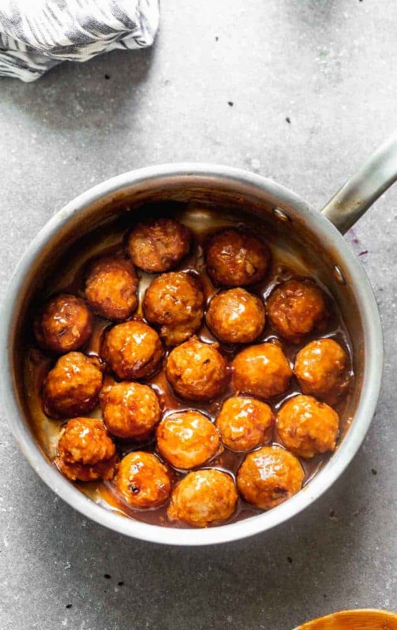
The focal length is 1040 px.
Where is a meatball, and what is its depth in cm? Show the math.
Pixel: (174, 306)
Edge pixels: (172, 271), (177, 344)
Apparent size = √((177 - 172)² + (344 - 271)²) = 73 px
True size ≈ 4.1 cm
Distance from the camera = focal length · true size / apparent size = 1040 · 4.1 / 73 = 58.4 cm
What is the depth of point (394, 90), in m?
0.634
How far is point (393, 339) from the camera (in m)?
0.614
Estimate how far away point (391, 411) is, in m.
0.608
